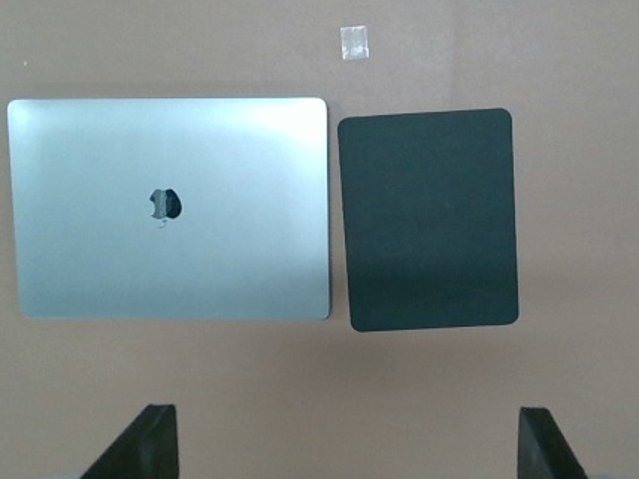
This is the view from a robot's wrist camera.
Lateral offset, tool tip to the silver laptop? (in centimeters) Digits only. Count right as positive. -19.6
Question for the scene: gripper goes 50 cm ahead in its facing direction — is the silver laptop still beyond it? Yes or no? No.
